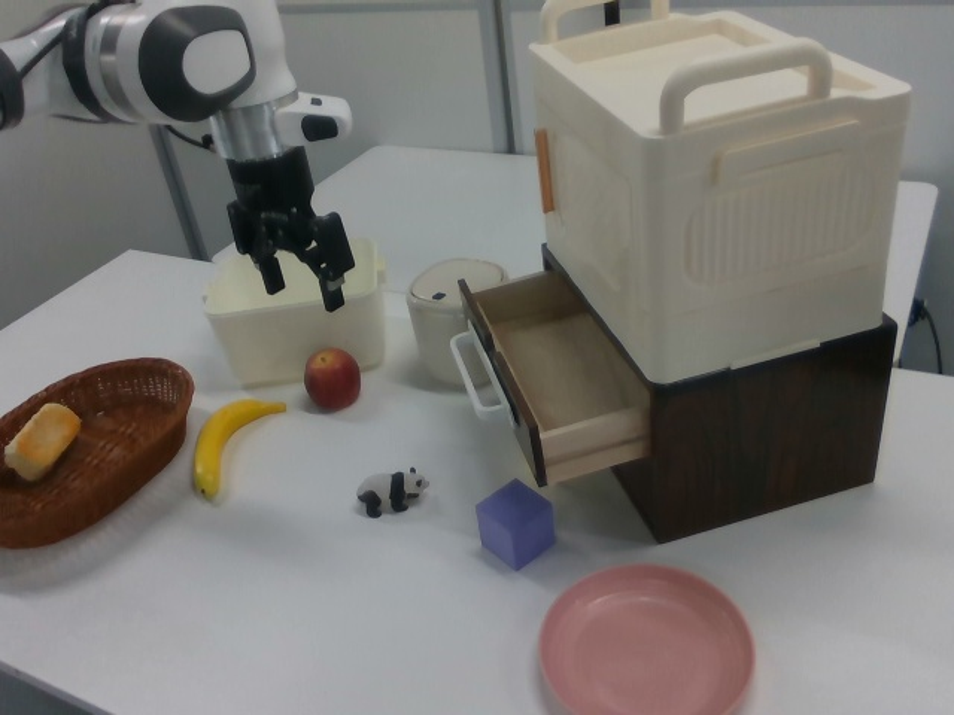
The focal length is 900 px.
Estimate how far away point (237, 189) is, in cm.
86.1
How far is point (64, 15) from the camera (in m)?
0.75
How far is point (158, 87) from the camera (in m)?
0.70
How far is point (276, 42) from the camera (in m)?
0.80
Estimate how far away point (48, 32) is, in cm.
74.0
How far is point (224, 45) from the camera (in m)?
0.73
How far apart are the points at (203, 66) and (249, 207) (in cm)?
16.8
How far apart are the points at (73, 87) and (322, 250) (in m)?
0.25
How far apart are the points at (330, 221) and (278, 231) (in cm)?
6.0
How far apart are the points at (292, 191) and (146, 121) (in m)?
0.15
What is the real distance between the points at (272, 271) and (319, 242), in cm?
12.1
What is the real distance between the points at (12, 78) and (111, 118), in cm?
7.9
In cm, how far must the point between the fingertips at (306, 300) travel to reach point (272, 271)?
5.1
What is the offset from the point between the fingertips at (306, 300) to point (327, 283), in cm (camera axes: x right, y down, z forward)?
3.0, -1.3, -5.1
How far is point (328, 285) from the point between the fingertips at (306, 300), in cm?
6.1
